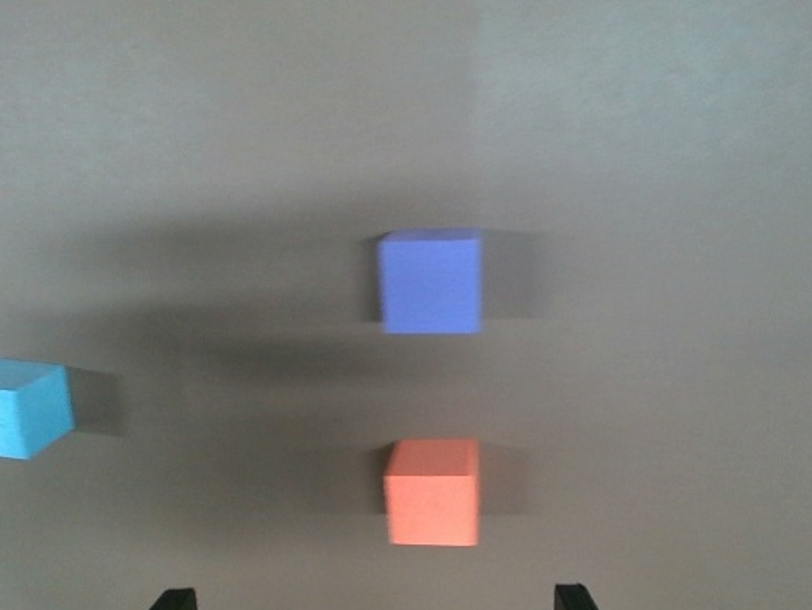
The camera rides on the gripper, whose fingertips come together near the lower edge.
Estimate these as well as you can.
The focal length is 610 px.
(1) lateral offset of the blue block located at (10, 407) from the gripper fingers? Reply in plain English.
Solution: The side offset from the fingertips to the blue block located at (10, 407) works out to 29.9 cm left.
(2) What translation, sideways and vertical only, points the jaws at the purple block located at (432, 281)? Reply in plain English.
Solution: In the wrist camera view, aligning the jaws with the purple block located at (432, 281) takes a move of 2.3 cm right and 9.4 cm up.
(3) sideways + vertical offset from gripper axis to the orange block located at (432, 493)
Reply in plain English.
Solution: The alignment correction needed for the orange block located at (432, 493) in the gripper frame is 2.5 cm right and 5.7 cm down.
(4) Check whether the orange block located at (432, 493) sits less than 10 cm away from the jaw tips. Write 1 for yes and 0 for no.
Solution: 0
